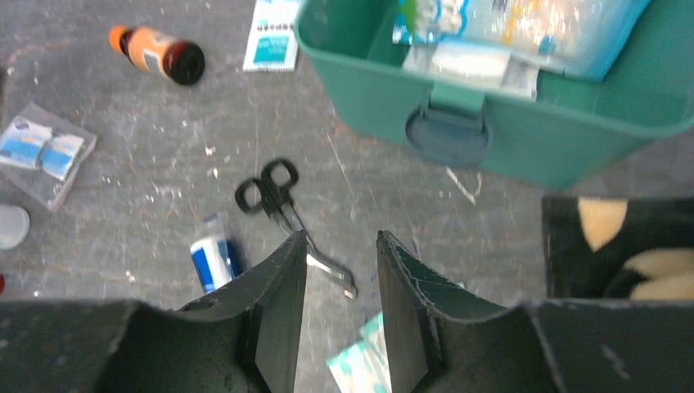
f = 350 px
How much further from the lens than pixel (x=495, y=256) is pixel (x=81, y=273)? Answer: 7.1 centimeters.
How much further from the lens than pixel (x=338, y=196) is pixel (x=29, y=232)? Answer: 5.9 centimeters.
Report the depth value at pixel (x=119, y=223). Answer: 35.4 centimeters.
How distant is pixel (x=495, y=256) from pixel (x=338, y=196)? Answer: 13.9 centimeters.
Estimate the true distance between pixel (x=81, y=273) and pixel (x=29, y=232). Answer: 8.7 centimeters.
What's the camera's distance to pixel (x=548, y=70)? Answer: 30.3 centimeters.
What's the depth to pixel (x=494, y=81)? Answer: 27.5 centimeters.
